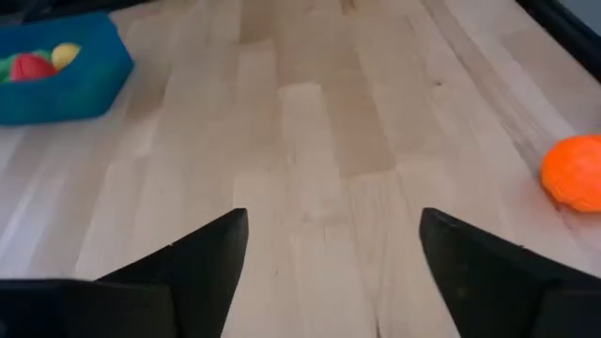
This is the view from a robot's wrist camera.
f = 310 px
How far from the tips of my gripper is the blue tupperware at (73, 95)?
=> 361 millimeters
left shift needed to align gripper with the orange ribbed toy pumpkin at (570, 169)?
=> No
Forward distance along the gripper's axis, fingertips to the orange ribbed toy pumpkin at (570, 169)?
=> 85 millimeters
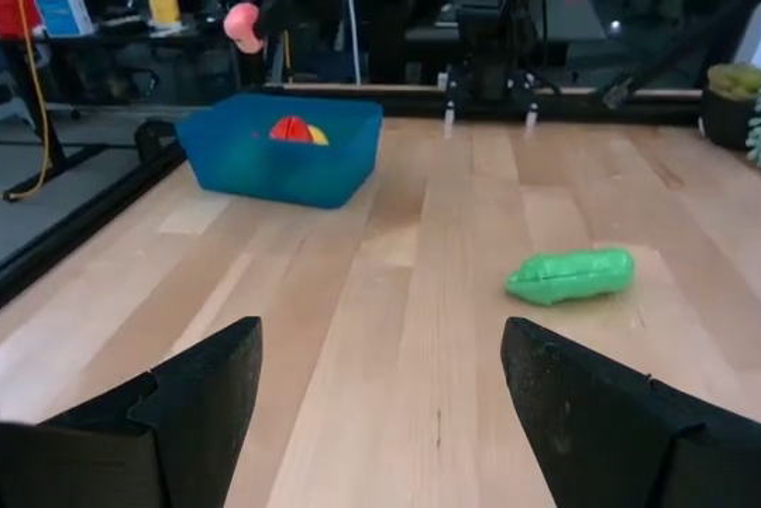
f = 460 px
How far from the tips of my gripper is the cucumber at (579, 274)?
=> 237 millimeters
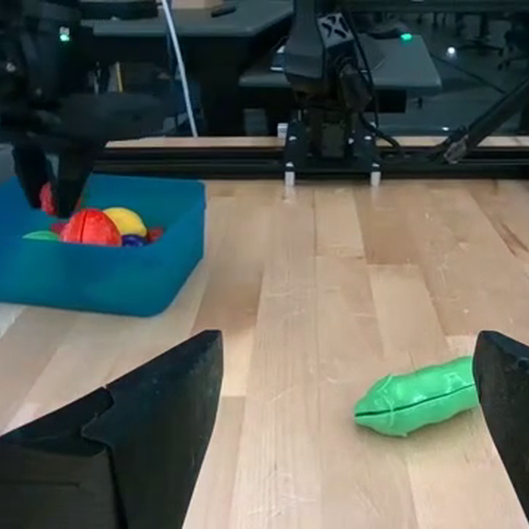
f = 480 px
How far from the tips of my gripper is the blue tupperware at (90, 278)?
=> 296 millimeters
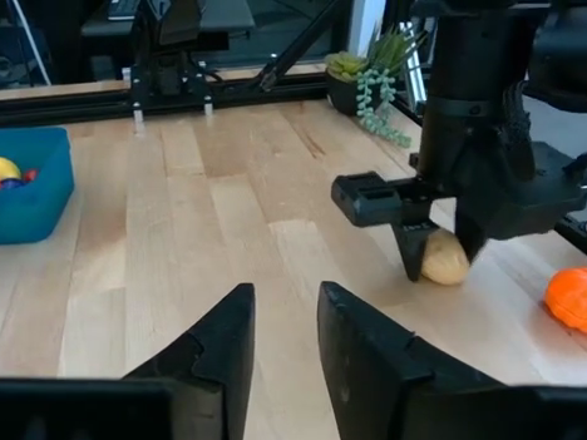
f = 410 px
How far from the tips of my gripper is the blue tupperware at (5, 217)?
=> 347 millimeters
